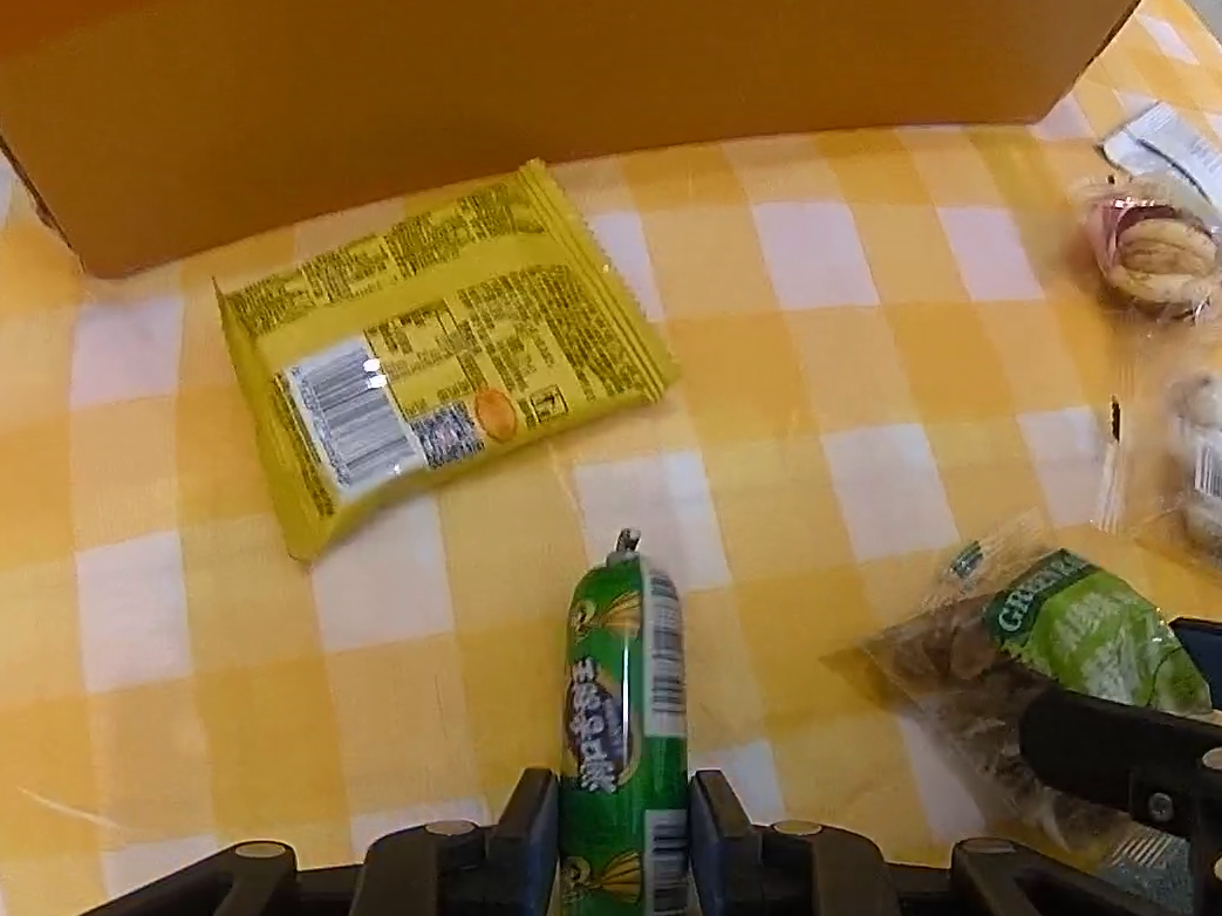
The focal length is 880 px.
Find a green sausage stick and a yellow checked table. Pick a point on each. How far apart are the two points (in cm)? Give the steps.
Green sausage stick: pixel (626, 730), depth ≈ 14.0 cm
Yellow checked table: pixel (46, 460), depth ≈ 16.7 cm
Gap in the image plane ≈ 14.3 cm
Depth gap = 16.7 - 14.0 = 2.7 cm
Straight-line distance = √(gap in the image plane² + depth gap²) = √(14.3² + 2.7²) = 14.6 cm
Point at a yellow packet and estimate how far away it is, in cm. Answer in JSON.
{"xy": [444, 355], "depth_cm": 17.4}
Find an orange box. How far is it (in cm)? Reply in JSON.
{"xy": [538, 4], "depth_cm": 14.9}
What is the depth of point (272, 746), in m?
0.162
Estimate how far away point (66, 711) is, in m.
0.156
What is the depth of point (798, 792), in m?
0.174
